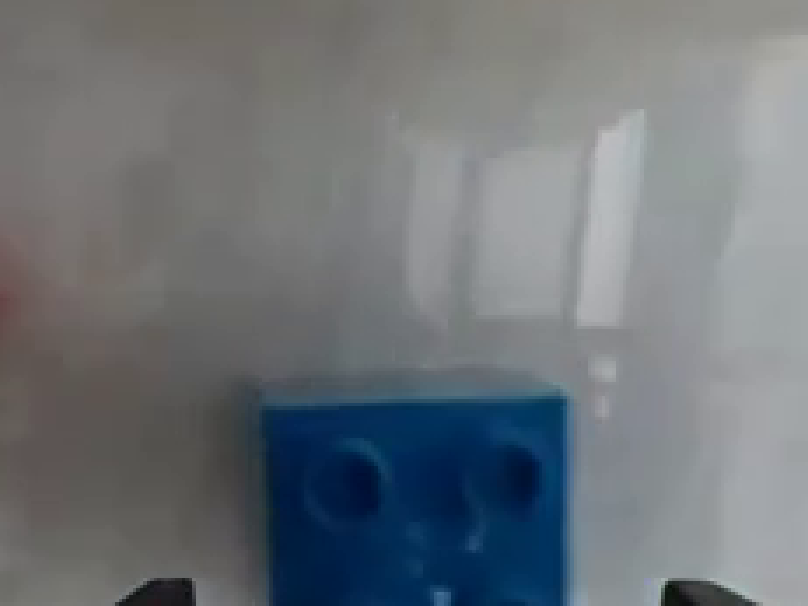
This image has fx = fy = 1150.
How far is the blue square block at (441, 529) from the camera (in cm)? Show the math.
Physical size ~ 3.2 cm
Edge pixels: (269, 538), (563, 524)
Size in the image = sqrt((563 - 269)**2 + (538 - 524)**2) = 294 px
Distance = focal length * physical size / size in the image = 1150 * 3.2 / 294 = 12.5 cm
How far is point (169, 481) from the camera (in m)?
0.14
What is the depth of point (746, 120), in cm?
13.7
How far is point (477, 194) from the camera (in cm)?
13.7
